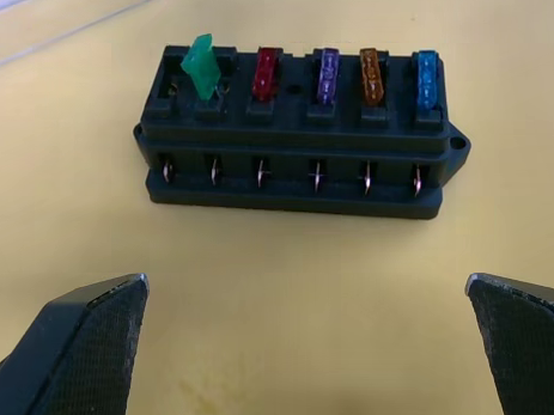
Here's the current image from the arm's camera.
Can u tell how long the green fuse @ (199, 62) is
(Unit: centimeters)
I'd guess 1.9 centimeters.
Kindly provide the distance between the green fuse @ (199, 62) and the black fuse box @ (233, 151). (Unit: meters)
Roughly 0.028 meters in a straight line.
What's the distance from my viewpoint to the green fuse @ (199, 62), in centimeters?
That's 14.1 centimeters.
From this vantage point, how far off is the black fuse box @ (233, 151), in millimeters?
About 144 millimeters from the camera.
